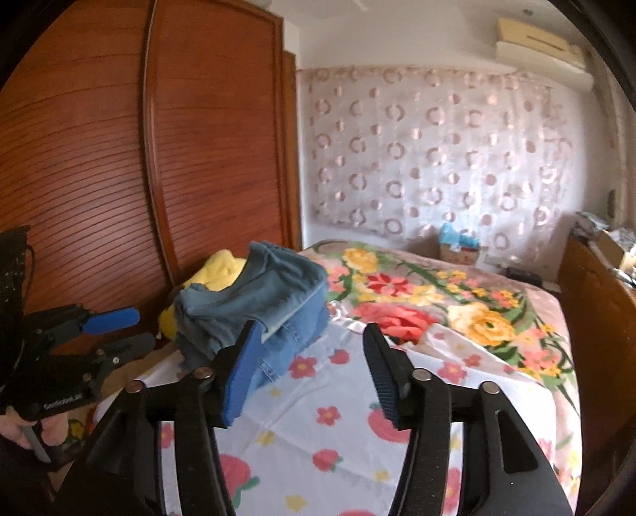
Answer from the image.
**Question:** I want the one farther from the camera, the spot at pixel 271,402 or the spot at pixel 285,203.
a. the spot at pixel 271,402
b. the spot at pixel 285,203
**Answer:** b

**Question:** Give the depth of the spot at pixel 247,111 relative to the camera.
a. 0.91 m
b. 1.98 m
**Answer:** a

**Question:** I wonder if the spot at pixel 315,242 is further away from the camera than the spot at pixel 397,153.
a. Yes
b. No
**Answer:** a

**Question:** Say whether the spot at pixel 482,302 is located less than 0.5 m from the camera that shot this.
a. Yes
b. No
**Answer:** b

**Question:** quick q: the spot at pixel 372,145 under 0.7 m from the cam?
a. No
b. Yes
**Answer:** a

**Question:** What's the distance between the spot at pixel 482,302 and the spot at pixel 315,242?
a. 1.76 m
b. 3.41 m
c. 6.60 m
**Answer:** a

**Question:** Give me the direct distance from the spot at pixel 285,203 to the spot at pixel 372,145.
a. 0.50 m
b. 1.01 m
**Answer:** b

